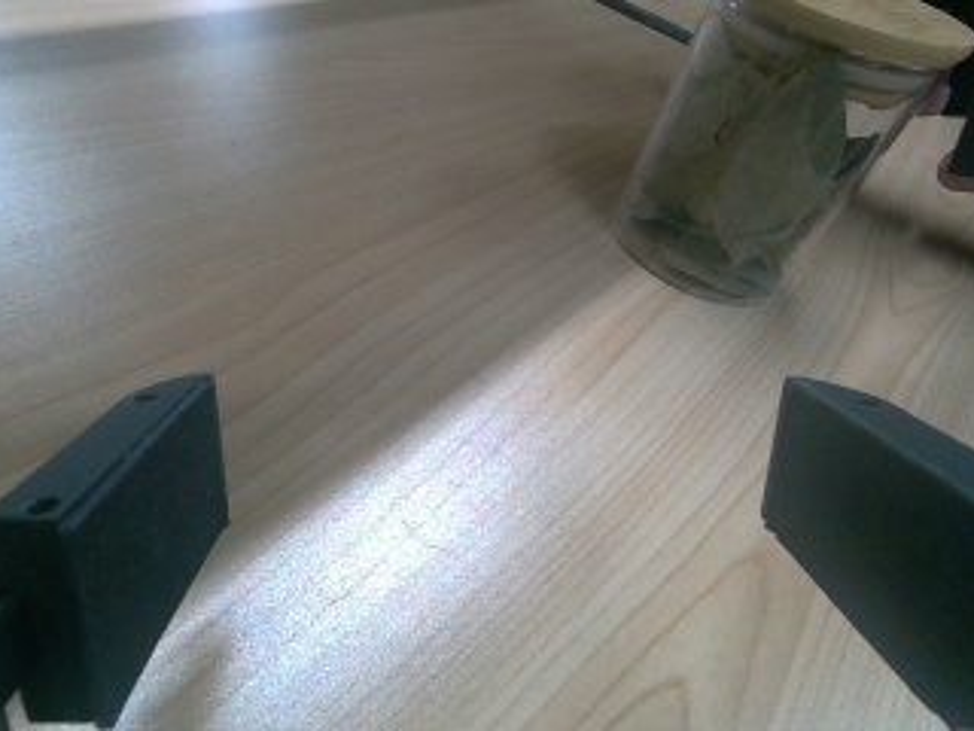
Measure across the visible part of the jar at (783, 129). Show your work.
Physical size ~ 6.1 cm
Opposite edges: (691, 51), (851, 186)
Size in the image = sqrt((851 - 691)**2 + (186 - 51)**2) = 209 px
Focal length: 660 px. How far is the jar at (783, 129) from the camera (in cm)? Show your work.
Distance from the camera = focal length * physical size / size in the image = 660 * 6.1 / 209 = 19.3 cm
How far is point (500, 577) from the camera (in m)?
0.131
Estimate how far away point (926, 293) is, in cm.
24.7
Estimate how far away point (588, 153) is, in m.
0.267
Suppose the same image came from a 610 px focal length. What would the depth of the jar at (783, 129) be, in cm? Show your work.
Distance from the camera = focal length * physical size / size in the image = 610 * 6.1 / 209 = 17.8 cm
